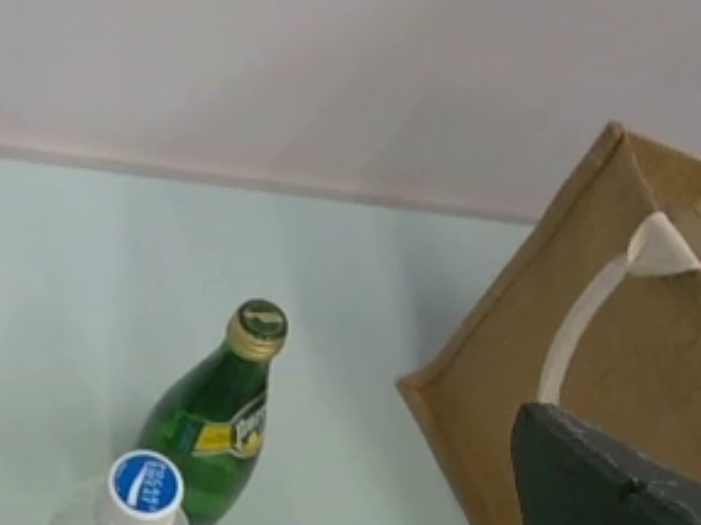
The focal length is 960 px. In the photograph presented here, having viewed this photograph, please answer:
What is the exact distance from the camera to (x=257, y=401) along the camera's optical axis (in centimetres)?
48.4

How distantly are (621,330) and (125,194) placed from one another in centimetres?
38.9

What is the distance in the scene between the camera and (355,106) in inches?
30.97

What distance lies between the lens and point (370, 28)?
2.392 feet

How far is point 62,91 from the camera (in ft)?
2.326

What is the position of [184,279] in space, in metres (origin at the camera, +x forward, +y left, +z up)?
(0.699, 0.124, -0.013)

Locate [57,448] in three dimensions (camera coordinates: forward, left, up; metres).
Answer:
(0.567, 0.181, -0.114)

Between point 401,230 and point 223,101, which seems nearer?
point 223,101

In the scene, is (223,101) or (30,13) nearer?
(30,13)

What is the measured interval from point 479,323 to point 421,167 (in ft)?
0.737

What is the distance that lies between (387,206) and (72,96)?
0.299 m

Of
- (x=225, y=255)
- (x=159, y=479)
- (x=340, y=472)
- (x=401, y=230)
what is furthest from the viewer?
(x=401, y=230)

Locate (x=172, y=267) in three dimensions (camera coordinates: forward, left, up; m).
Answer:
(0.702, 0.134, -0.004)

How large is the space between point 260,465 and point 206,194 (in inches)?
9.79

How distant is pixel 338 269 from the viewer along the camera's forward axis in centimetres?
77.1

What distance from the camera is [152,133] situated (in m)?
0.758

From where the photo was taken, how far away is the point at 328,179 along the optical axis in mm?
845

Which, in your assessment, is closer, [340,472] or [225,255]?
[340,472]

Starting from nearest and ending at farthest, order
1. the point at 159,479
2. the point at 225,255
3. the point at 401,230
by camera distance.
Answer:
the point at 159,479 < the point at 225,255 < the point at 401,230

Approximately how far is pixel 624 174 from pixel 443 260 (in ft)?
0.959

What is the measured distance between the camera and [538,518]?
0.459 ft

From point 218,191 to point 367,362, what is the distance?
190 millimetres

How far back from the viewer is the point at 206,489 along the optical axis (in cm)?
51.1
